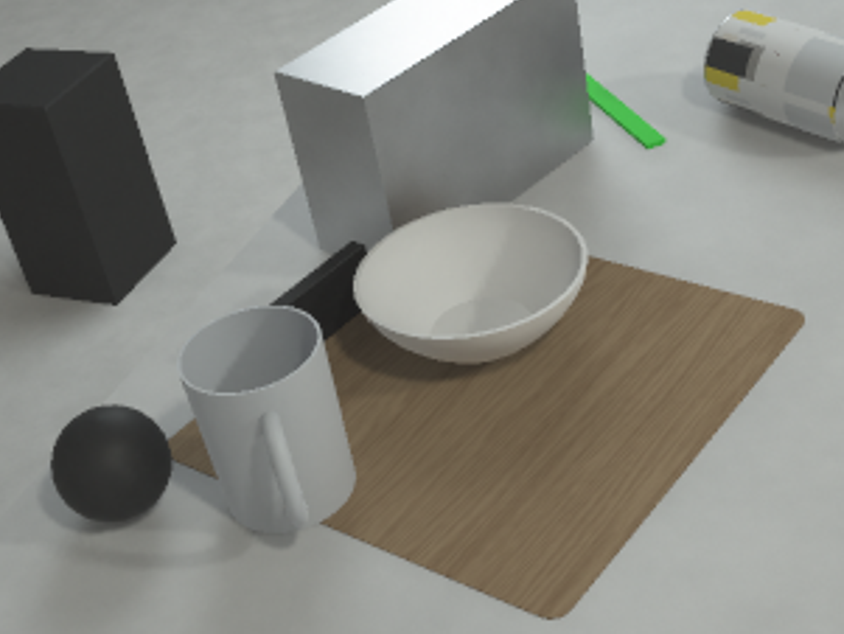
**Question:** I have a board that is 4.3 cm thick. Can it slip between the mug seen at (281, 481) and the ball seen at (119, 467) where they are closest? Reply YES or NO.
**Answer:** NO

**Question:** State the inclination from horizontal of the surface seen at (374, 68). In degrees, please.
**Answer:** ~1 degree

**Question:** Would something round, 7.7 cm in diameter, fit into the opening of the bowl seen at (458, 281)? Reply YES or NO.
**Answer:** YES

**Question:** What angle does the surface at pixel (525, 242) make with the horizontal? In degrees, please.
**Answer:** ~54 degrees

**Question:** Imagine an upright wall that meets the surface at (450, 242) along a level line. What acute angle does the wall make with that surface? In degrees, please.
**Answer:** ~34 degrees

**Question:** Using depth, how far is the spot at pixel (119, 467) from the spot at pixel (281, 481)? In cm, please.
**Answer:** ~10.5 cm

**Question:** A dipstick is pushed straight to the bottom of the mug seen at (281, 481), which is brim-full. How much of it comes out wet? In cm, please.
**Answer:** ~9.3 cm

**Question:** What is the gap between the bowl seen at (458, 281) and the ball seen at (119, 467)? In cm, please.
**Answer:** ~12.9 cm

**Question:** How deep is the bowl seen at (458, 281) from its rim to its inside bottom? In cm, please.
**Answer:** ~4.4 cm

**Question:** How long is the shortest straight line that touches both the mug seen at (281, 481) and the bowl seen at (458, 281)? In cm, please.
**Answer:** ~5.4 cm

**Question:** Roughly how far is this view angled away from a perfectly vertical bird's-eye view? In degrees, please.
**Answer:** ~55 degrees

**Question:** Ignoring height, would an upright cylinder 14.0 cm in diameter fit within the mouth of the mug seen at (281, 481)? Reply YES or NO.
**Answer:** NO

